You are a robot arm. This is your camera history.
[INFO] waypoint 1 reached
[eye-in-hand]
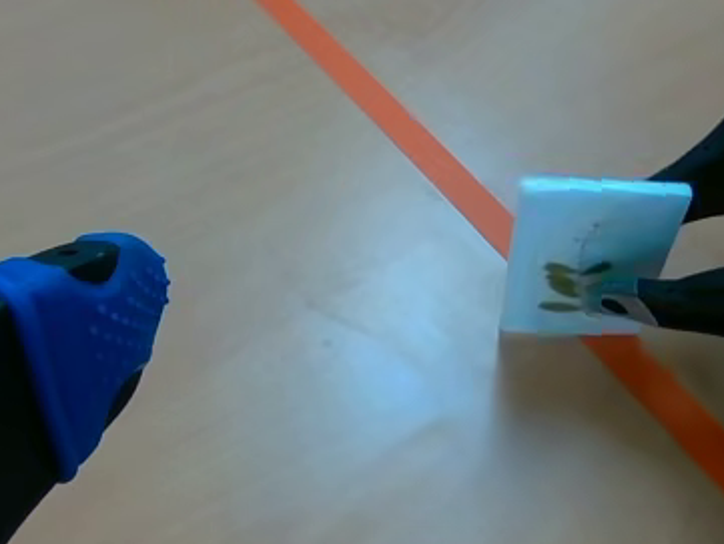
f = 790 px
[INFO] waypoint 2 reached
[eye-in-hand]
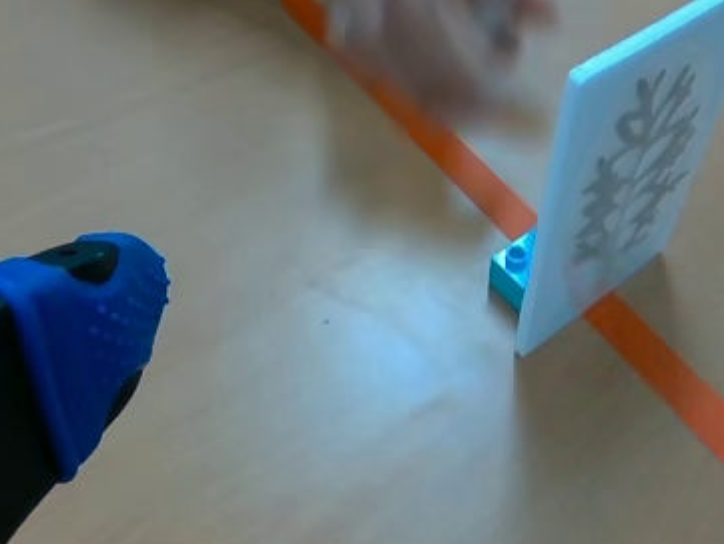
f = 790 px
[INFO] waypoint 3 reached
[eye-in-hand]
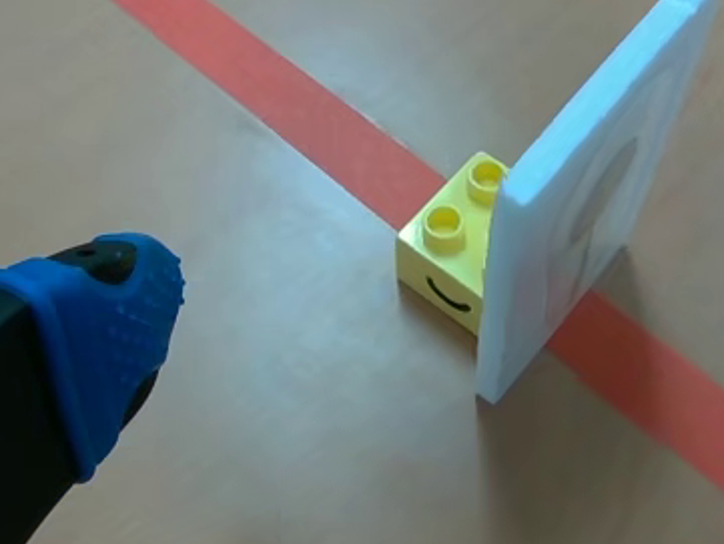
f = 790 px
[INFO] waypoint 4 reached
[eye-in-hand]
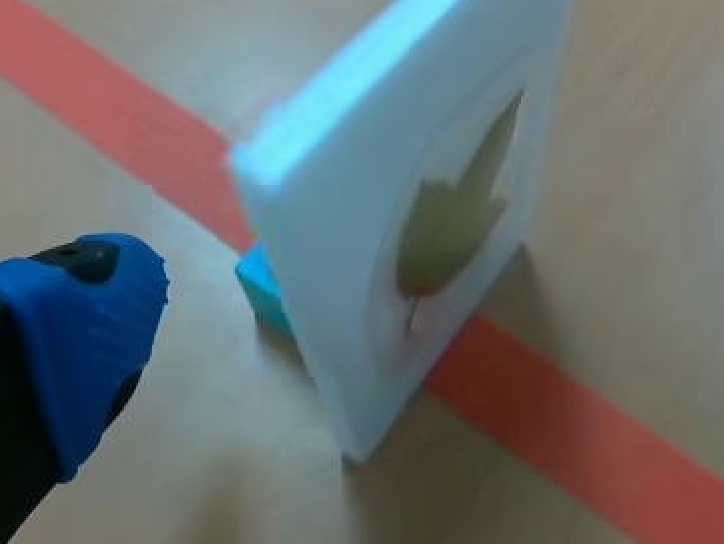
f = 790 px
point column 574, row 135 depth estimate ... 17.5cm
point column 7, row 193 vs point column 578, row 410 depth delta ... 2.4cm
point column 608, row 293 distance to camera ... 15.9cm
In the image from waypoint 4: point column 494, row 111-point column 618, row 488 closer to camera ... point column 494, row 111
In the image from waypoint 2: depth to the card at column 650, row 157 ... 27.1cm
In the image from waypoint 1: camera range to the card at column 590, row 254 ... 29.2cm
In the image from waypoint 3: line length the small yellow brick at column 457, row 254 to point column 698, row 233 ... 6.7cm
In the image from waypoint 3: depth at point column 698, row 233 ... 18.9cm
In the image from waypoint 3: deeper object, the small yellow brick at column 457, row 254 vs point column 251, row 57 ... point column 251, row 57
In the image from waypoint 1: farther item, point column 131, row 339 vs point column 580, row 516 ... point column 580, row 516
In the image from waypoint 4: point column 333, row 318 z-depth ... 9.7cm
